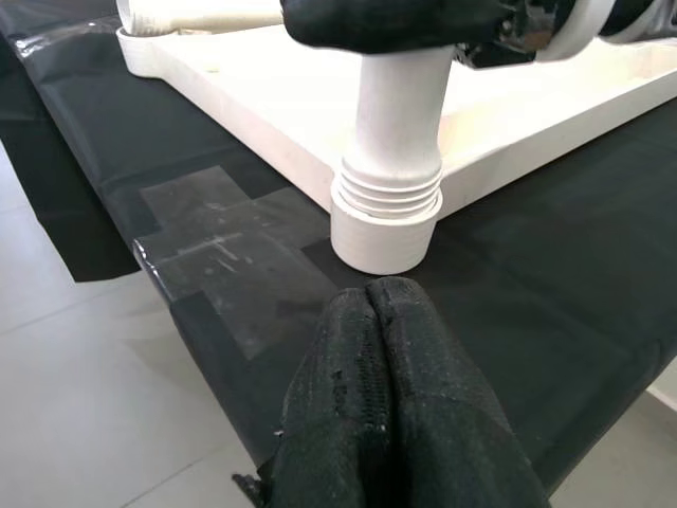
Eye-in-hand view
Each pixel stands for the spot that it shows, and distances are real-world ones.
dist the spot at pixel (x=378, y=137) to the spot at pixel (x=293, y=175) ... 10.3 centimeters
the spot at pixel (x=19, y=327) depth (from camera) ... 96.3 centimeters
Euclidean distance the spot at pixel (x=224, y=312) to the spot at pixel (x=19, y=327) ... 103.5 centimeters
